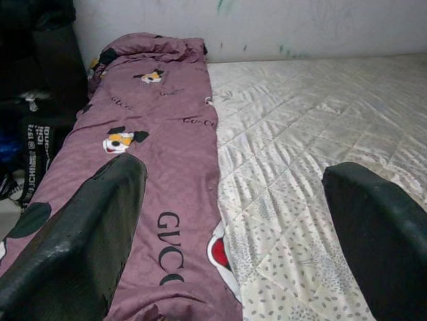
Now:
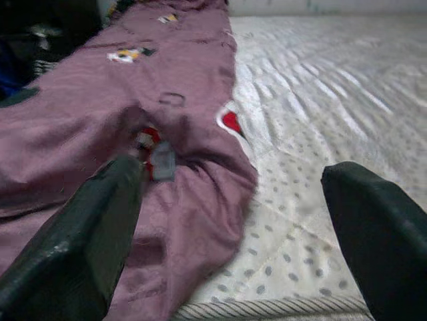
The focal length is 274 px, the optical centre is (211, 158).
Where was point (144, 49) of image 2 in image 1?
[135, 132]
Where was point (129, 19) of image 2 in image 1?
[114, 78]
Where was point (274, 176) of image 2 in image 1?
[254, 307]
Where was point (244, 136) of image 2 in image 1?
[230, 269]
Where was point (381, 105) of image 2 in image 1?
hidden
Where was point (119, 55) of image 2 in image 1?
[113, 143]
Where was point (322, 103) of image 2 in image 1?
[292, 206]
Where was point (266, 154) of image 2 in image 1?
[248, 279]
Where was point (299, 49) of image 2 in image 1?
[273, 118]
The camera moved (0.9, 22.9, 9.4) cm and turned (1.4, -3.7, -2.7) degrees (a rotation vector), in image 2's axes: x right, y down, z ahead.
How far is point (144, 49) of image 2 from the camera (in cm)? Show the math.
In image 1: (135, 132)
Lens distortion: small
Corrected for the turn = (135, 132) rotated by (-1.4, 3.7, 2.7) degrees = (155, 136)
Parallax in y = 136 - 49 = 87 px
Pixels from centre = 136 - 158 = -22 px
Depth = (focal length · move down - pixels from centre · move ahead) / parallax = (274 · 22.9 - (-22) · 9.4) / 87 = (6274.6 - (-206.8)) / 87 = 6481.4 / 87 = 74.5 cm
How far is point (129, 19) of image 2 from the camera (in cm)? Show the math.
In image 1: (114, 78)
Lens distortion: small
Corrected for the turn = (114, 78) rotated by (-1.4, 3.7, 2.7) degrees = (138, 83)
Parallax in y = 83 - 19 = 64 px
Pixels from centre = 83 - 158 = -75 px
Depth = (focal length · move down - pixels from centre · move ahead) / parallax = (274 · 22.9 - (-75) · 9.4) / 64 = (6274.6 - (-705)) / 64 = 6979.6 / 64 = 109.1 cm
